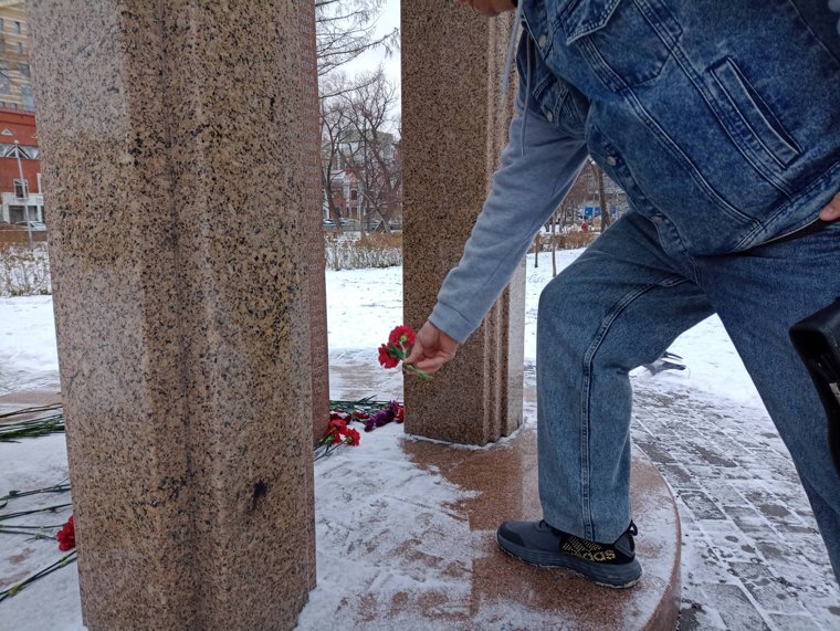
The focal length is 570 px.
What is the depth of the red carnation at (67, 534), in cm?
194.8
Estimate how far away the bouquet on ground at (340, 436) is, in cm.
297.7
